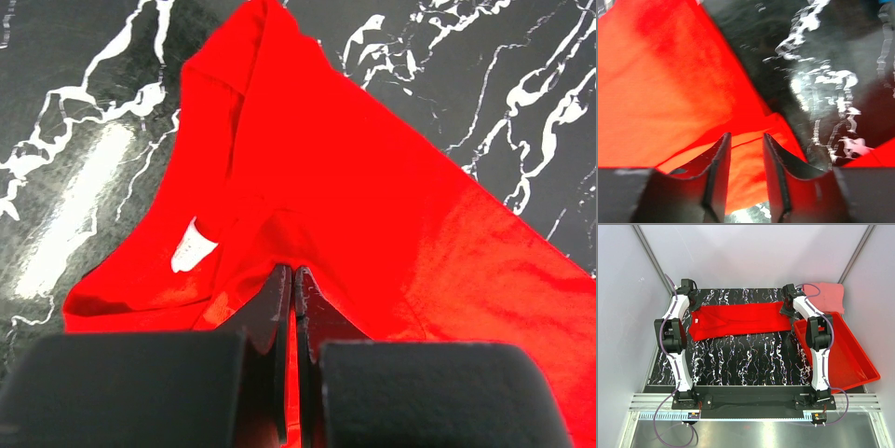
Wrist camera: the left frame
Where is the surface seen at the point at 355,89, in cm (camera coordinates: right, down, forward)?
(3.3, -8.1, 21.1)

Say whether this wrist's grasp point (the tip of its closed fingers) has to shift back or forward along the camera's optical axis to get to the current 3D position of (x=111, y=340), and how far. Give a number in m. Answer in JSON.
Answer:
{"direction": "back", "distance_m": 0.115}

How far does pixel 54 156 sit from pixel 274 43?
0.428 ft

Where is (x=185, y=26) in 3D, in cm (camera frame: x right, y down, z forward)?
(-5.9, -10.4, 18.6)

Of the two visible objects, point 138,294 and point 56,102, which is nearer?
point 56,102

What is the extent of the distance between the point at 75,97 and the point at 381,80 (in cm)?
17.0

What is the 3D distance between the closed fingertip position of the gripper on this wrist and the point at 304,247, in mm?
89

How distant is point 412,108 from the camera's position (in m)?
0.230

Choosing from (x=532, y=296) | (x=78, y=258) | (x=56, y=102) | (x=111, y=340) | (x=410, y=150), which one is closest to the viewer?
(x=111, y=340)

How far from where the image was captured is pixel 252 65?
7.46 inches

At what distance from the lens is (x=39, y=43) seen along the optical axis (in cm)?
17.4

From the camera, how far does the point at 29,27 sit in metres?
0.171

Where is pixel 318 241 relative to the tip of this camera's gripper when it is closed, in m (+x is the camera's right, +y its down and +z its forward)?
(0.014, -0.010, 0.088)

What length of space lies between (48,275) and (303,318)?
0.613 ft

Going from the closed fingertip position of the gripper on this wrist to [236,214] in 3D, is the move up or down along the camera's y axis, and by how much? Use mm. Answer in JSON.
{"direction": "up", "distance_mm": 27}

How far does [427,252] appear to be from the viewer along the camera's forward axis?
25.8cm

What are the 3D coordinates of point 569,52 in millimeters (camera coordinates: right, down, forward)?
(184, -119, 244)

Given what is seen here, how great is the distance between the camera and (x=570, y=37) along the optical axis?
241mm

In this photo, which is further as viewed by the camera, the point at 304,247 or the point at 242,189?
the point at 304,247

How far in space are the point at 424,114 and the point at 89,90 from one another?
0.194 m

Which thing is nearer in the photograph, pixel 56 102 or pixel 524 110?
pixel 56 102

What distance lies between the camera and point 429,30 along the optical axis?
0.712 ft

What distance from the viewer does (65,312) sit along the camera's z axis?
0.665ft

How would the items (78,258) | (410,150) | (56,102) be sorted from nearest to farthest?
(56,102), (78,258), (410,150)

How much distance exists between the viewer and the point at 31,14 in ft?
0.558

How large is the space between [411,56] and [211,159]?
0.136 meters

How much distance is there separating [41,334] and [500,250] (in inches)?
12.53
